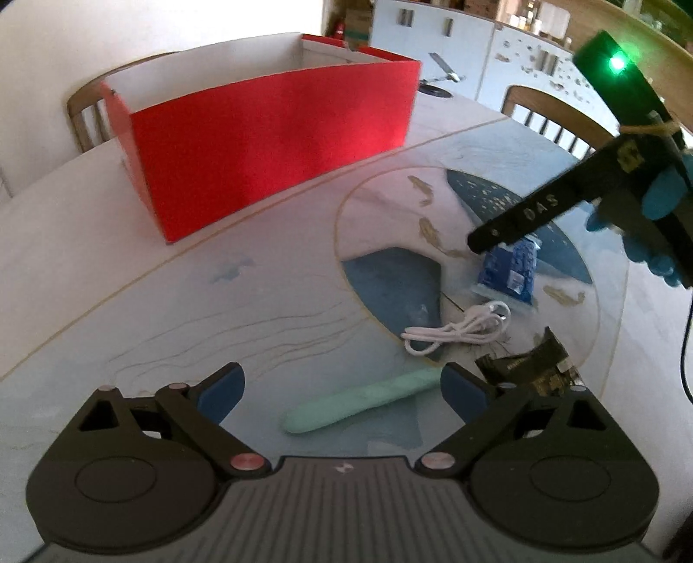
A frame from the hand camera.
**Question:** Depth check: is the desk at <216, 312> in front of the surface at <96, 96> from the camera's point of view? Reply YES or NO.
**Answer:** YES

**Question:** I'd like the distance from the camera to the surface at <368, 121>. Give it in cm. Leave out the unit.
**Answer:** 28.0

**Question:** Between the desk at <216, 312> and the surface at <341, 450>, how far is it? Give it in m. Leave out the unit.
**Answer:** 0.110

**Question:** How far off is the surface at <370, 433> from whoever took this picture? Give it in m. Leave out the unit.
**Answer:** 0.153

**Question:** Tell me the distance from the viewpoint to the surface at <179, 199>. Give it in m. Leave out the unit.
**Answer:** 0.201

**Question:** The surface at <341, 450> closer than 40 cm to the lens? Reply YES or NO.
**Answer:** YES

